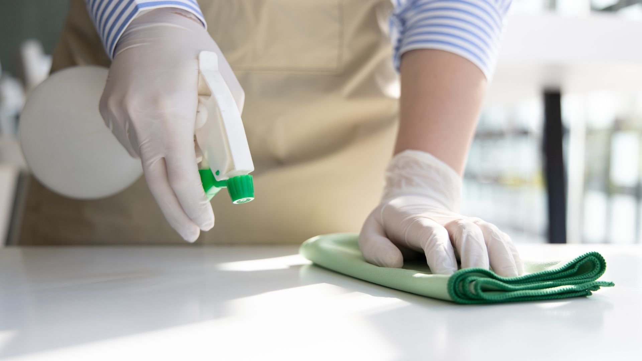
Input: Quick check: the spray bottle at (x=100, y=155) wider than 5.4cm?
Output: Yes
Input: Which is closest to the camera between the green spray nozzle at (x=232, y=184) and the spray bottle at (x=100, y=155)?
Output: The green spray nozzle
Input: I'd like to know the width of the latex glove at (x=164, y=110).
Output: 10.9cm
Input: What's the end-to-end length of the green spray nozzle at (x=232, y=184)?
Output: 3.8cm
